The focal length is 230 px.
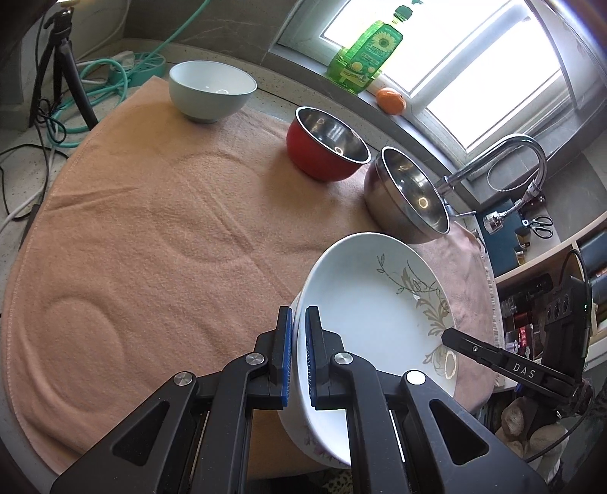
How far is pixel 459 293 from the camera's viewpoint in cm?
36.8

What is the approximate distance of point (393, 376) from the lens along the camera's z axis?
0.071 meters

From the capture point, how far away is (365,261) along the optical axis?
18.4 cm

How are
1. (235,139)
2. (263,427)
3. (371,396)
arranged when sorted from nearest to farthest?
(371,396) → (263,427) → (235,139)

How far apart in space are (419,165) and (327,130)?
14.90 inches

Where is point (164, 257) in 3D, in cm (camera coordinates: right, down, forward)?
(-10.7, 0.5, 16.4)

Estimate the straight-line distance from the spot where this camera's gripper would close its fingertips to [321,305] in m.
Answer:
0.027

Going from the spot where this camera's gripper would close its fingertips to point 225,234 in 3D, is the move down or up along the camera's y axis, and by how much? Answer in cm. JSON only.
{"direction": "up", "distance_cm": 5.0}

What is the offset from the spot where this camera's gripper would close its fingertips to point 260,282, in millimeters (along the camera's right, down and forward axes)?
(-33, -9, 66)

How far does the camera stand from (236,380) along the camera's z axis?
0.215 ft

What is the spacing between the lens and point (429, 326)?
19.5 cm

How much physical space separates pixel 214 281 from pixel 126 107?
0.810 ft

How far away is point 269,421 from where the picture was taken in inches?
5.81

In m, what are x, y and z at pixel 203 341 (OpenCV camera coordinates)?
(-0.071, 0.066, 0.153)

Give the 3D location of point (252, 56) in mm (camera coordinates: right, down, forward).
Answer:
(-94, -392, 338)

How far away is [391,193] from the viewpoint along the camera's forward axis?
0.243 m

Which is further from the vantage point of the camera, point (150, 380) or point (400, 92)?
point (400, 92)

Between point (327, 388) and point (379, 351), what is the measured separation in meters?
0.128

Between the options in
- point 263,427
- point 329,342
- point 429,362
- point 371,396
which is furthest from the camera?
point 429,362

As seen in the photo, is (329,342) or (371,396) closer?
(371,396)

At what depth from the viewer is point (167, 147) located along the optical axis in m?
0.200

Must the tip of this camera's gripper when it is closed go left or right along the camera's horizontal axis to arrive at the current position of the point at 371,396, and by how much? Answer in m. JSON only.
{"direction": "right", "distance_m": 0.022}

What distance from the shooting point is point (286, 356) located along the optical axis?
81mm

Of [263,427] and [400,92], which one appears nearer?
[263,427]

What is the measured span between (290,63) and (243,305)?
0.456 metres

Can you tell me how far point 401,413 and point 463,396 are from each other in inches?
15.24

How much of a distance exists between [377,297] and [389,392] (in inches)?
5.19
